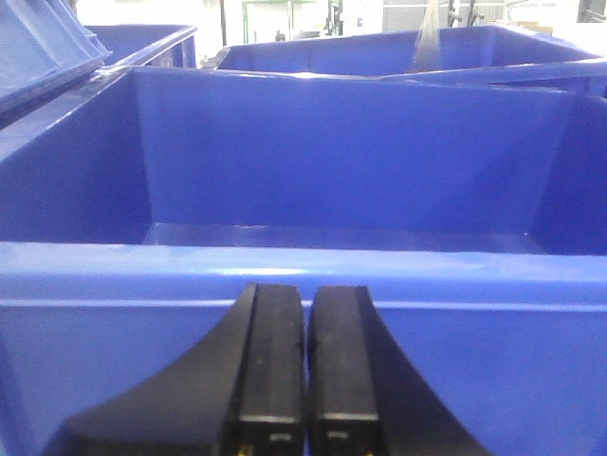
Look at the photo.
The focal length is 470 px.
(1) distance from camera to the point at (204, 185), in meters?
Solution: Depth: 0.506 meters.
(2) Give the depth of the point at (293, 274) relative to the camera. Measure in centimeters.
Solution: That's 13.4 centimeters.
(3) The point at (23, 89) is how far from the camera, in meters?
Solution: About 0.316 meters from the camera.
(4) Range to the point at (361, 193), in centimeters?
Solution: It's 49.8 centimeters away.
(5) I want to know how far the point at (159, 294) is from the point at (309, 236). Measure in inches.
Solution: Estimated: 14.3 inches.
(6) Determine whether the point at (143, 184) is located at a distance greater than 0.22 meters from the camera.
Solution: yes
